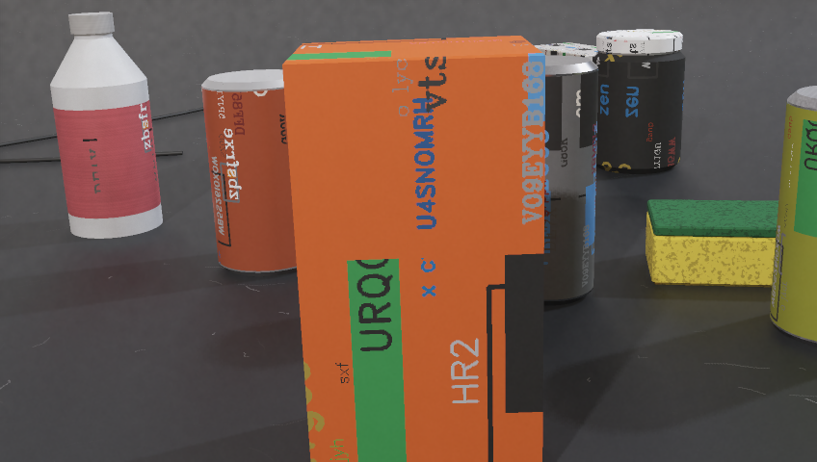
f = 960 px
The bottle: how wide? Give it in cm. About 6.6 centimetres.
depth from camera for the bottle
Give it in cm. About 67.5 centimetres.
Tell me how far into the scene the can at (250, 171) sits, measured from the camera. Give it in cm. About 58.0 centimetres.
